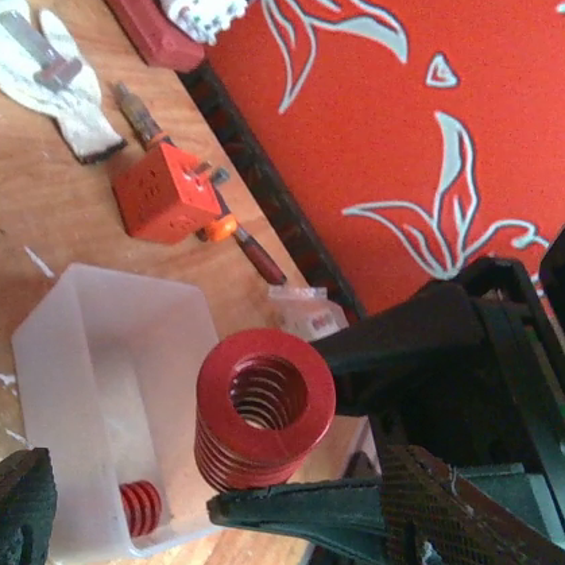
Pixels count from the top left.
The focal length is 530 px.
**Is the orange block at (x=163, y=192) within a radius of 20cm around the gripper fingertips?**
No.

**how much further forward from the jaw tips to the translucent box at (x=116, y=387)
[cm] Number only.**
21.5

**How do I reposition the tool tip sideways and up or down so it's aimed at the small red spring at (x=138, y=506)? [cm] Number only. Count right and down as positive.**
-4.2, +15.5

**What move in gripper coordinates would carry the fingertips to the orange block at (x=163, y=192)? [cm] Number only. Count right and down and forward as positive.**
-4.3, +4.2, +33.8

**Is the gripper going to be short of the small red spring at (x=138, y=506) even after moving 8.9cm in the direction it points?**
Yes.

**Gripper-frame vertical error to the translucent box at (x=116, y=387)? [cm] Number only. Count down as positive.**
+14.1

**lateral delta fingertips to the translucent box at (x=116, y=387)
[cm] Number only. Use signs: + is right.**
-6.7

